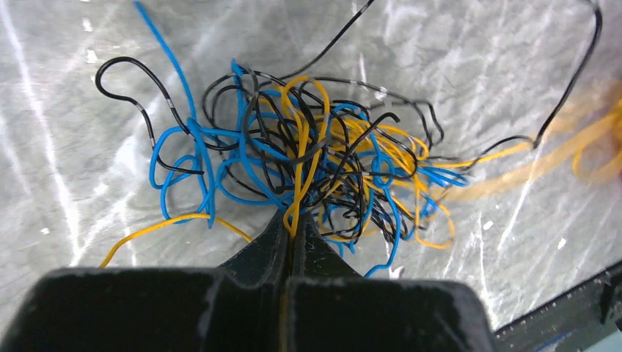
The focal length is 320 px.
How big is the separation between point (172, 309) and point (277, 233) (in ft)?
0.251

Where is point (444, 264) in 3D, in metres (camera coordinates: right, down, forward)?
(0.100, 0.064, 0.233)

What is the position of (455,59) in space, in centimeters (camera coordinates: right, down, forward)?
(7.9, -6.4, 17.0)

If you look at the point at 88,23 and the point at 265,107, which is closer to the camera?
the point at 88,23

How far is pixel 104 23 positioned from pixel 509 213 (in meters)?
0.270

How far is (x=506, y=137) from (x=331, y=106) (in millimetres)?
130

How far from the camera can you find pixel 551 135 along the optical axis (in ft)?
0.724

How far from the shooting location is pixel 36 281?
139 mm

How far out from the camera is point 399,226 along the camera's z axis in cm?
19.1

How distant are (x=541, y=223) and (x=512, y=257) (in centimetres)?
3.6

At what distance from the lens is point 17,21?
0.105m

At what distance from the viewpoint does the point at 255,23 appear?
0.426ft

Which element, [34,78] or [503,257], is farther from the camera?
[503,257]

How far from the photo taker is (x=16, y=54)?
108 millimetres

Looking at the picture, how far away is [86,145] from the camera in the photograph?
12.5 centimetres

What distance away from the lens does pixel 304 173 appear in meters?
0.142
